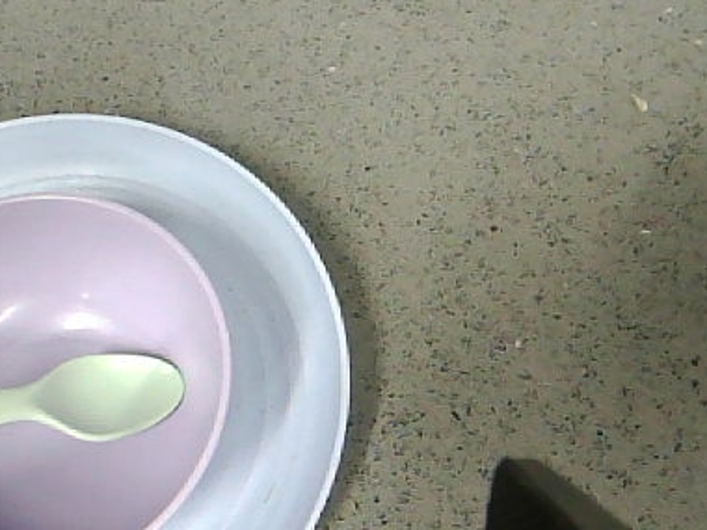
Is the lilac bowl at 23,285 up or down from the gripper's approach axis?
down
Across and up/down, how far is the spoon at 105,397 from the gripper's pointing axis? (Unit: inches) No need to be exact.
2 in left, 3 in down
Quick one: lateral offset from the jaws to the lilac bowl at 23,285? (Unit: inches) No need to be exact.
3 in left
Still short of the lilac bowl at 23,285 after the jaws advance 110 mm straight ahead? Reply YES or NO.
YES
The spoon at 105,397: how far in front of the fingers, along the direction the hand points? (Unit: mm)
196 mm
